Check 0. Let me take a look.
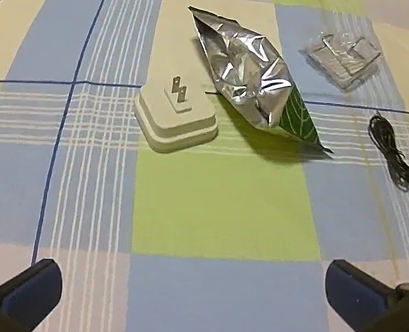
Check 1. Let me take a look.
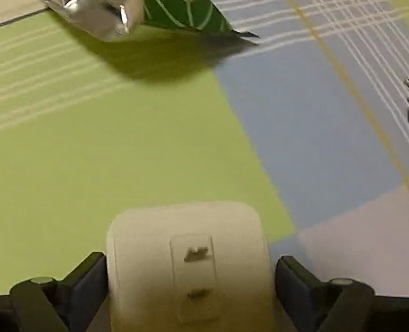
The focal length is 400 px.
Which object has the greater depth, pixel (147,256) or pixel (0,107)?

Pixel (0,107)

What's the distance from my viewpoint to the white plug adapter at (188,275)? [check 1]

Approximately 13.3 cm

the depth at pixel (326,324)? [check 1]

Approximately 8.0 cm

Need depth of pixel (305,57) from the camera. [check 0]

Approximately 45.0 cm

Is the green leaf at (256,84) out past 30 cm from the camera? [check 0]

Yes

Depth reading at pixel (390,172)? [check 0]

Approximately 37.0 cm

